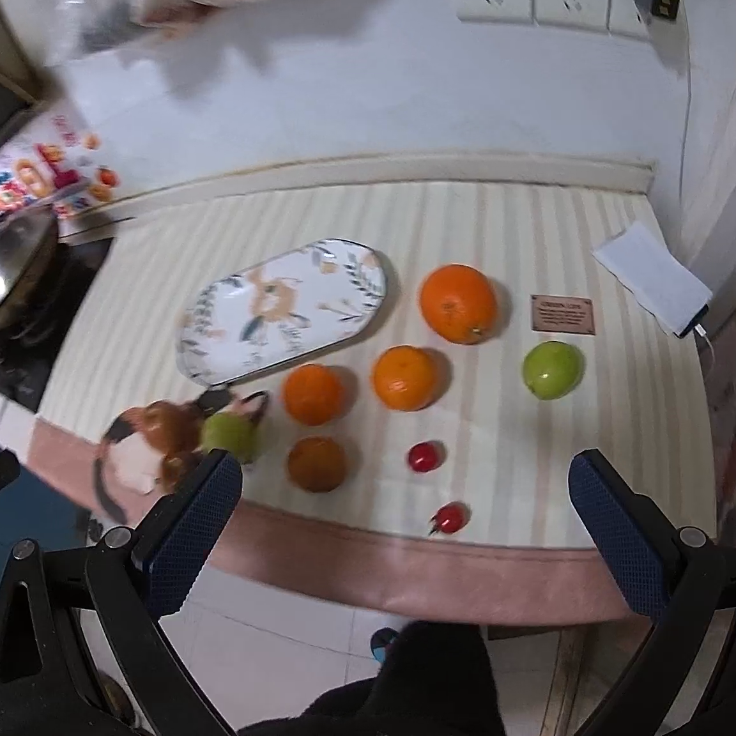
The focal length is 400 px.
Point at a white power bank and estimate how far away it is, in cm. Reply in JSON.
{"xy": [653, 280], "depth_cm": 40.9}
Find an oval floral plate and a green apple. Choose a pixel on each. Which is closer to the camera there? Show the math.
Oval floral plate: pixel (286, 307), depth: about 47.4 cm
Green apple: pixel (552, 368), depth: about 34.9 cm
Depths: 34.9 < 47.4
Closer: green apple
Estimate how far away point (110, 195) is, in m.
0.642
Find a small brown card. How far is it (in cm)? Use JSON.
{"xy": [563, 312], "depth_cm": 42.4}
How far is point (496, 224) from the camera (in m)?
0.504
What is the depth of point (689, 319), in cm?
37.7
